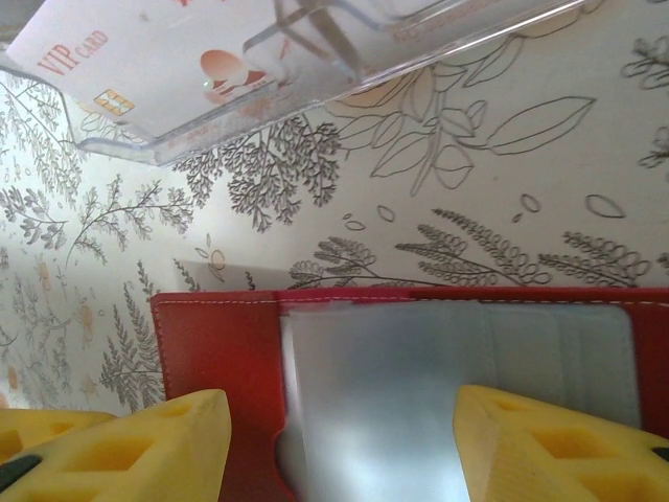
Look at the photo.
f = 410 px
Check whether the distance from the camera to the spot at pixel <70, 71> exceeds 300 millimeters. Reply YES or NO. NO
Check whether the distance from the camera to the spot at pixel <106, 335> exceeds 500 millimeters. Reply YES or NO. NO
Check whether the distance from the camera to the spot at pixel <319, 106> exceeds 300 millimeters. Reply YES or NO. NO
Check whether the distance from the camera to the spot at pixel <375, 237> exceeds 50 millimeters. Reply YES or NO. YES
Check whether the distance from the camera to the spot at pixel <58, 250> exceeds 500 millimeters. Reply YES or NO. NO
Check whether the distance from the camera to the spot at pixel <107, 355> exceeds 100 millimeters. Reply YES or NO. YES
